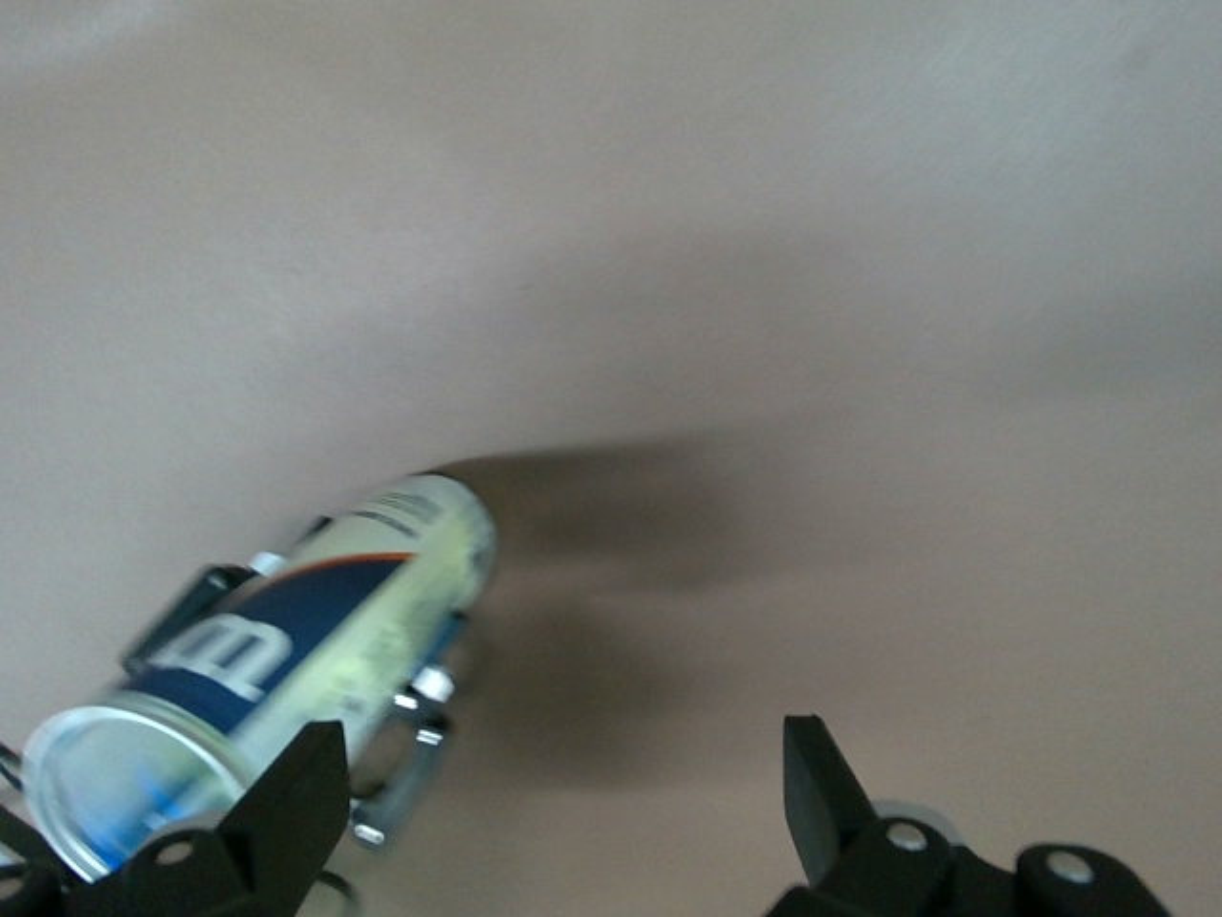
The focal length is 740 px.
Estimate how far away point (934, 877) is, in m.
0.10
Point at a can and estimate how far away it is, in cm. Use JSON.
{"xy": [319, 639], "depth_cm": 25.8}
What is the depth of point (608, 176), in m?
0.32
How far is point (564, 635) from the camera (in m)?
0.41
